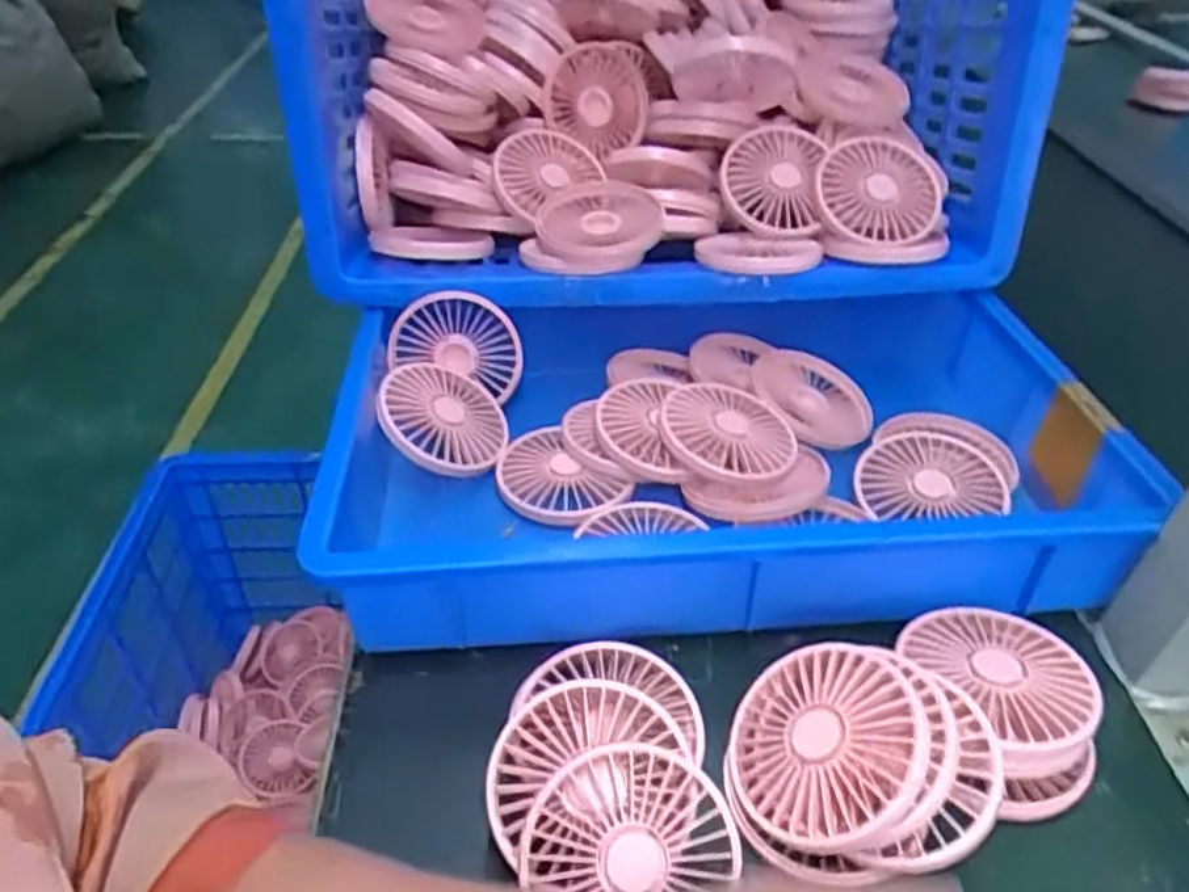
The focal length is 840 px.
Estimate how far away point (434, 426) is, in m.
0.53
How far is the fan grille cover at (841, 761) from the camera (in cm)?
36.0
